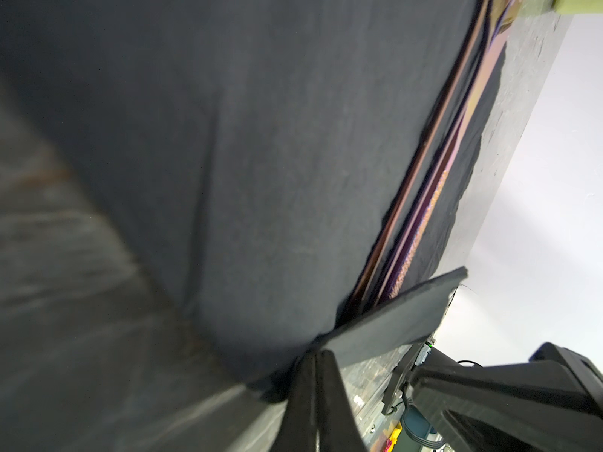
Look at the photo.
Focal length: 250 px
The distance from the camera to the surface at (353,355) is 116 millimetres.
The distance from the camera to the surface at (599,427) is 108 millimetres.
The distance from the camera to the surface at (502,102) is 203 millimetres.
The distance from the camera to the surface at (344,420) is 64 millimetres.
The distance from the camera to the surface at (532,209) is 503 millimetres.
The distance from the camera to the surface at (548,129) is 481 millimetres.
